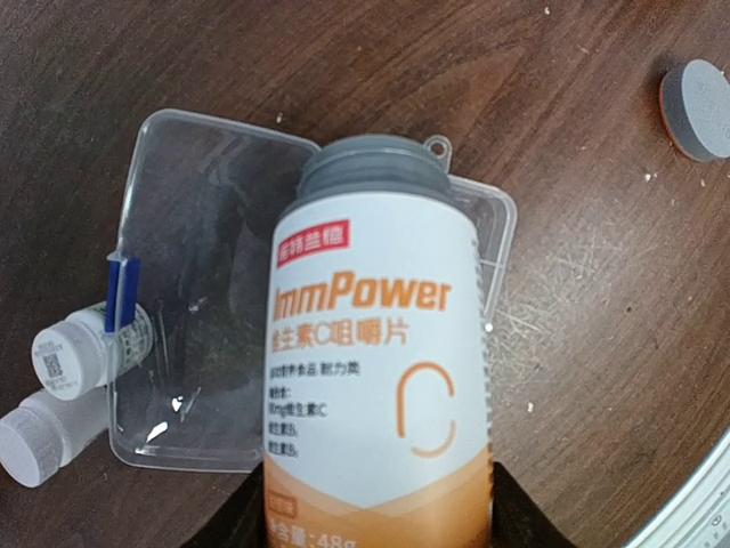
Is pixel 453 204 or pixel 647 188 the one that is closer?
pixel 453 204

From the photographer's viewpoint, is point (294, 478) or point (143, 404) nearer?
point (294, 478)

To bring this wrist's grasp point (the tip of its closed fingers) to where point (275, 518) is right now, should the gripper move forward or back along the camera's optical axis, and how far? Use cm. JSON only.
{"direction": "back", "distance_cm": 3.0}

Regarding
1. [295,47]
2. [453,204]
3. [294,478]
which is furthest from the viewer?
[295,47]

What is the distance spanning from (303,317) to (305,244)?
0.050 ft

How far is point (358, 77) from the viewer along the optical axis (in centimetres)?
13.5

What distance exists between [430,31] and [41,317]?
22.4cm

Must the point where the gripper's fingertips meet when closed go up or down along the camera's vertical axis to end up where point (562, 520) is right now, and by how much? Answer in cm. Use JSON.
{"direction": "down", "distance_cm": 7.9}

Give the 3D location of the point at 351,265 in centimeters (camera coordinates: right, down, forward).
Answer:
(-0.4, -0.4, 7.1)

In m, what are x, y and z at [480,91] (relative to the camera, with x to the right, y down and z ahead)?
(0.043, -0.078, 0.138)

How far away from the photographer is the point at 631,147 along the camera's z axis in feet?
0.470

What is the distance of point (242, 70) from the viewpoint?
13.2 cm

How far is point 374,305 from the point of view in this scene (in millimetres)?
68

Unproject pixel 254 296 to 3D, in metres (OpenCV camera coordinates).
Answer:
(-0.047, 0.004, 0.146)

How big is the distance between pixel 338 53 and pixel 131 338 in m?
0.137

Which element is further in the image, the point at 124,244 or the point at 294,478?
the point at 124,244

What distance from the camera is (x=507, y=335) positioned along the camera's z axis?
15.3cm

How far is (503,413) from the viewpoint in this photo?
0.519ft

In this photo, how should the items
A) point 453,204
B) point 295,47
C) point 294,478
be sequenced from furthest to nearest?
1. point 295,47
2. point 453,204
3. point 294,478

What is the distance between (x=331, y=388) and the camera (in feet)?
0.210

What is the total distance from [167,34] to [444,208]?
0.489ft

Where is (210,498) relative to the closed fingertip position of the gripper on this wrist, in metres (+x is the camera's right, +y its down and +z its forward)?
(-0.082, 0.052, 0.065)

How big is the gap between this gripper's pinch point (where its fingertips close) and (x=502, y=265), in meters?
0.095

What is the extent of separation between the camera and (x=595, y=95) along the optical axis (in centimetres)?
13.9

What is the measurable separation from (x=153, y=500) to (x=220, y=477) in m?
0.049

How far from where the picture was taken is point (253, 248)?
0.469 feet

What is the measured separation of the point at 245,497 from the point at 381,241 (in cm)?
6.3
